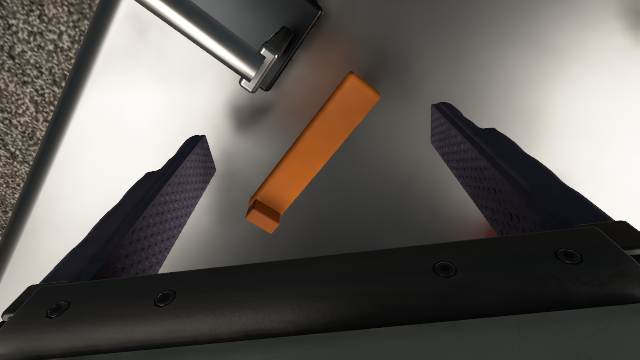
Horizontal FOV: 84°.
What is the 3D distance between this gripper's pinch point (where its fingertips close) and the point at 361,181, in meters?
0.069

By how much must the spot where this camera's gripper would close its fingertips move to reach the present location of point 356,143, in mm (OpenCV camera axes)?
(26, -1, 42)

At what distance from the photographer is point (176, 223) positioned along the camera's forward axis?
6.20 inches

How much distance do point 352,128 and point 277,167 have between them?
41 mm

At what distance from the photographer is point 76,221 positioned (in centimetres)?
28.0

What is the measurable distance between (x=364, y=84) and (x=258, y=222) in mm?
83

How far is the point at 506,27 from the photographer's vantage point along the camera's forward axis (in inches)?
8.38

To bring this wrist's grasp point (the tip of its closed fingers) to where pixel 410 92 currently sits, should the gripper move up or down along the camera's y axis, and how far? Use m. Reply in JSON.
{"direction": "up", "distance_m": 0.033}

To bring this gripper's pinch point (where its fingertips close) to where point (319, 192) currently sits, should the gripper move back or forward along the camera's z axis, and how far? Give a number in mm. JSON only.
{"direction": "forward", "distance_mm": 61}

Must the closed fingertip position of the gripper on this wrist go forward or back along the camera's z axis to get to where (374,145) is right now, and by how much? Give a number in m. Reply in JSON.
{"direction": "forward", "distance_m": 0.042}

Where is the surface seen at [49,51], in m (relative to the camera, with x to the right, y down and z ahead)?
(-0.787, -0.374, 1.028)

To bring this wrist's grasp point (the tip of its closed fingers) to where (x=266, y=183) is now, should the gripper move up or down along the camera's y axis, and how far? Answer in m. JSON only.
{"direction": "down", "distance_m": 0.026}

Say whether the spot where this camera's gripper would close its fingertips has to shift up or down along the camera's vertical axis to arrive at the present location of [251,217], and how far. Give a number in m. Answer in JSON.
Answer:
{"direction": "down", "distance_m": 0.043}

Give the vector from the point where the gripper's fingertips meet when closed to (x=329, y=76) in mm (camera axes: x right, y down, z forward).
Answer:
(7, -42, 20)

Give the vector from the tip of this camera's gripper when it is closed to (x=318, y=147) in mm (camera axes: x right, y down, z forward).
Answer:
(0, 9, -39)

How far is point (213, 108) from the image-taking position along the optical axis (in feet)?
0.777

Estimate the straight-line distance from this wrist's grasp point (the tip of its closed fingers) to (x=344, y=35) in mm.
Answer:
66

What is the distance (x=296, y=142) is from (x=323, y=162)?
0.016 meters

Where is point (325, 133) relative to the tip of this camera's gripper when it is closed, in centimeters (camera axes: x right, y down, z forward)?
(0.3, 0.3, -4.2)

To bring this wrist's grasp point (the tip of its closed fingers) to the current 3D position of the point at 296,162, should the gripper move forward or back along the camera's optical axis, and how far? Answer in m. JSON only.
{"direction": "back", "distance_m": 0.035}
